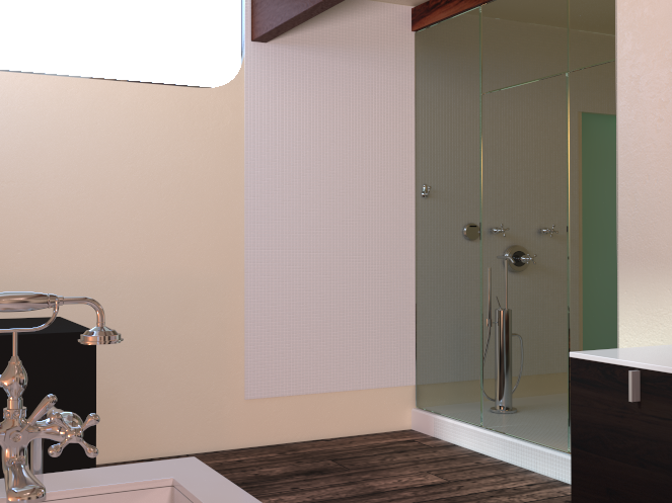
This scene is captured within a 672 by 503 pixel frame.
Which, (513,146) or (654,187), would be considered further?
(513,146)

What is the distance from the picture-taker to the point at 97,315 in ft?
4.86

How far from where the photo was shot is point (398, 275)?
207 inches

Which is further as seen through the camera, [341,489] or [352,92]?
[352,92]

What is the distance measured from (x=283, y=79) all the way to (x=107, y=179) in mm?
1120

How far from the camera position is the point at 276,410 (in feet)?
16.2

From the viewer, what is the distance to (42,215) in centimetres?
438

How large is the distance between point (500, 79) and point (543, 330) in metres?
1.31

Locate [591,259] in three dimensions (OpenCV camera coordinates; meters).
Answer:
(1.13, 0.04, 3.96)

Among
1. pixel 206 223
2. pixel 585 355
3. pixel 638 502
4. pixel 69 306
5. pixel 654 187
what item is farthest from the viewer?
pixel 206 223

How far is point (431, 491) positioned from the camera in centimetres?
399

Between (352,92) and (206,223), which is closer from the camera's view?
(206,223)

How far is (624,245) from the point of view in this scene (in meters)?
2.35

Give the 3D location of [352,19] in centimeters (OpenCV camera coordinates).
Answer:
(9, -134, 515)

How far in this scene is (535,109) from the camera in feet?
14.1

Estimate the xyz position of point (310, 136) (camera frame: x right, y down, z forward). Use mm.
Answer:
(-141, -645, 5016)

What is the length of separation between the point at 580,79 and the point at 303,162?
163 centimetres

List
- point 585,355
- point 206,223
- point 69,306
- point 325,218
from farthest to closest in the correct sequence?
1. point 325,218
2. point 206,223
3. point 69,306
4. point 585,355

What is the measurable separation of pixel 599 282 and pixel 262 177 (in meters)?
1.91

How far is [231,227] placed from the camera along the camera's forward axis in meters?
4.81

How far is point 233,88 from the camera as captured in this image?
15.8 feet

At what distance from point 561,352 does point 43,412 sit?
10.3 feet

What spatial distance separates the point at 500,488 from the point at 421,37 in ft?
8.68
